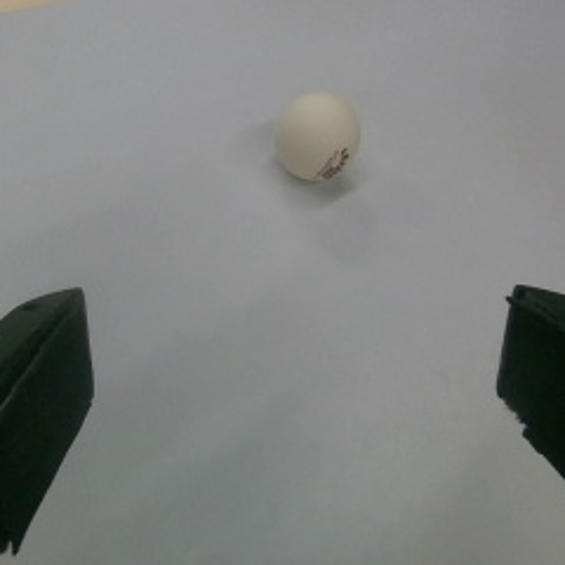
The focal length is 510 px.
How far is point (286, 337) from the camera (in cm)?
20.1
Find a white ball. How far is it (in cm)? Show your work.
Location: (318, 121)
Opposite edges: (317, 92), (317, 180)
Apparent span = 180 - 92 = 88 px
Real span: about 3.8 cm
Distance = focal length * real span / apparent span = 510 * 3.8 / 88 = 22.0 cm
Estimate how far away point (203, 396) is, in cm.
18.3
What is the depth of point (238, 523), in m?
0.161
